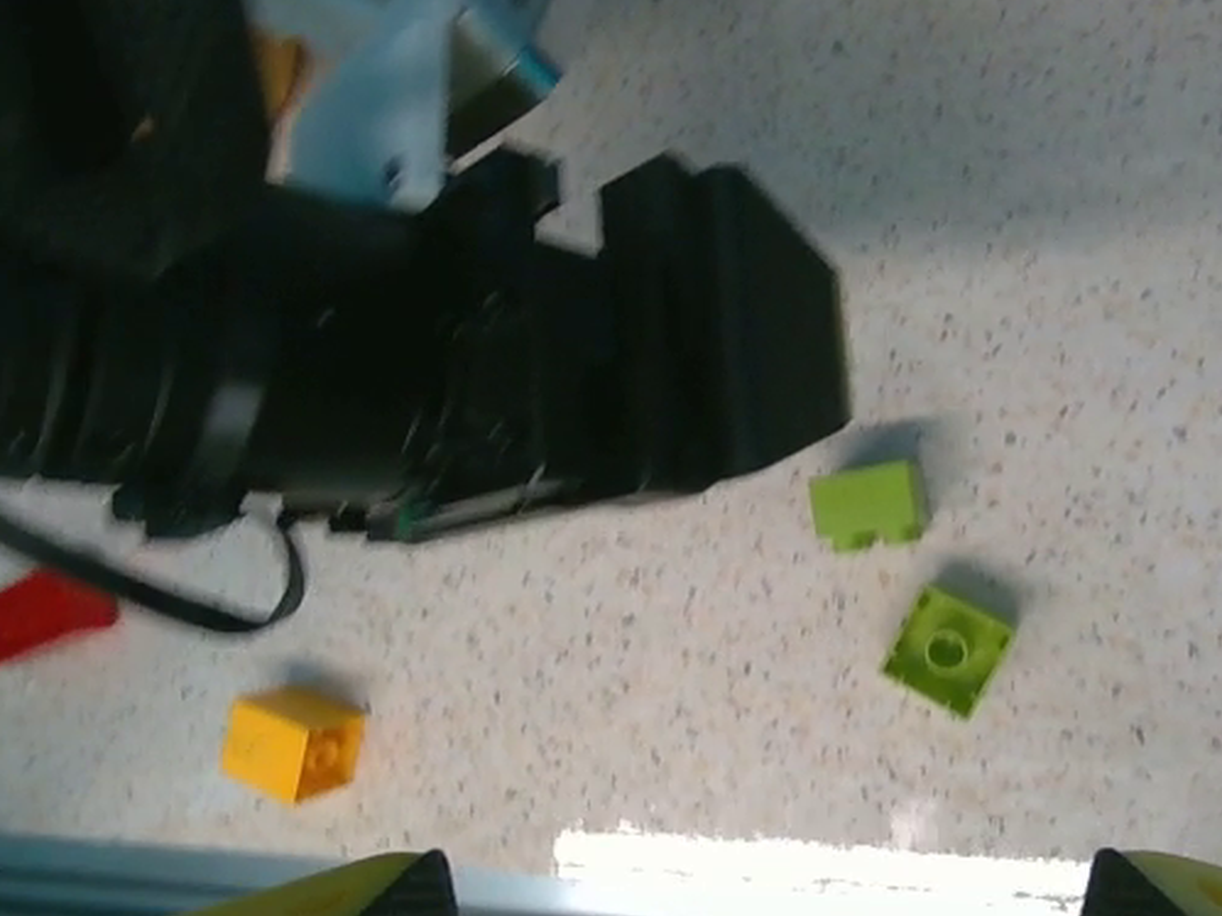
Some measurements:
If this photo were printed across a two-page spread, which page would the red lego at <37, 613> be on, right or left?
left
Cutting a strip off one side of this photo to lose the red lego at <37, 613> but keep the orange lego at <292, 745>, which side should I cut, right or left?
left
